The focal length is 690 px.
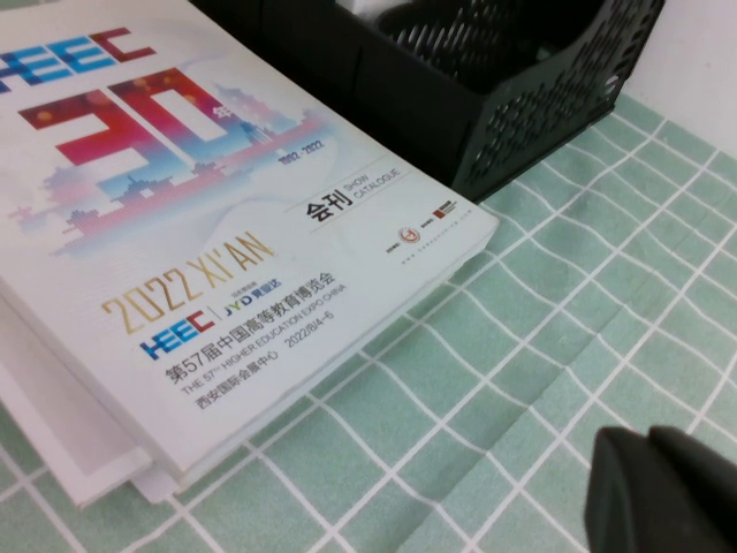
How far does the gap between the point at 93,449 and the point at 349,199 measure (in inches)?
6.95

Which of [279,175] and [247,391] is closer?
[247,391]

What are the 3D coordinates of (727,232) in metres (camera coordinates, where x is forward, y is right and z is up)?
(0.520, 0.272, 0.039)

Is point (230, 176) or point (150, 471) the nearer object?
point (150, 471)

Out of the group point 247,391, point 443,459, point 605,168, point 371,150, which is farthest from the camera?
point 605,168

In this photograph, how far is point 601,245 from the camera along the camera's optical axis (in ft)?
1.539

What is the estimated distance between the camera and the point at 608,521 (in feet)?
0.344

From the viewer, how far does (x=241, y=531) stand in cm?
29.2

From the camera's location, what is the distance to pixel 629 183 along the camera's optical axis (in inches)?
20.80

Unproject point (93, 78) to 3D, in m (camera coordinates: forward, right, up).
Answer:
(0.393, -0.149, 0.116)

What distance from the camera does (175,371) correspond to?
0.278m

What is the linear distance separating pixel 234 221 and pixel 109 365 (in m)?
0.098

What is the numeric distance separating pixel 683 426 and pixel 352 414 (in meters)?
0.188

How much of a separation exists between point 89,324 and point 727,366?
1.188 feet

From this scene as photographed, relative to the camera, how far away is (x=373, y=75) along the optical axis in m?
0.405

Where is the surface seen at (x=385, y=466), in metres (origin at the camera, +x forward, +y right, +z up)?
(0.326, 0.012, -0.085)

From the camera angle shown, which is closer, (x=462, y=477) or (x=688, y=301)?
(x=462, y=477)

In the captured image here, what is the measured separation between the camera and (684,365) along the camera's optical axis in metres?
0.416

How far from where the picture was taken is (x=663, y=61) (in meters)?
0.573

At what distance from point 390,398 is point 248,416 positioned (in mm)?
97

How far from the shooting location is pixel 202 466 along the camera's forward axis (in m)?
0.263

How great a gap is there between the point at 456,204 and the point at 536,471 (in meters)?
0.145

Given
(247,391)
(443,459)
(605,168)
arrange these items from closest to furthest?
(247,391) < (443,459) < (605,168)
